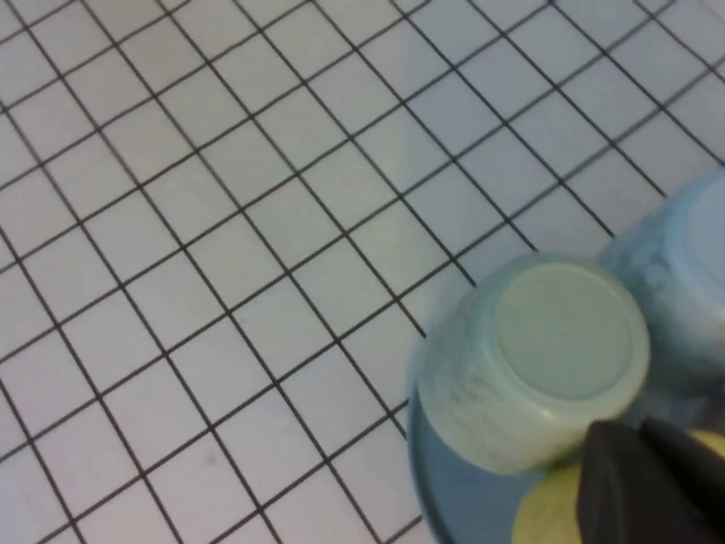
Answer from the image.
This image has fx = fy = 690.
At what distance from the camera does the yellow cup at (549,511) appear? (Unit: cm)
25.3
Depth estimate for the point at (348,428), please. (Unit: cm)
35.9
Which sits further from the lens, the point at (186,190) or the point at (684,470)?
point at (186,190)
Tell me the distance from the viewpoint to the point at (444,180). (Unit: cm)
40.6
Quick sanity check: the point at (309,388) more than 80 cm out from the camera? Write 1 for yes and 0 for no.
0
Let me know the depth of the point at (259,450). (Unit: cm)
35.6
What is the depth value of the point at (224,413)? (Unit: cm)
36.3
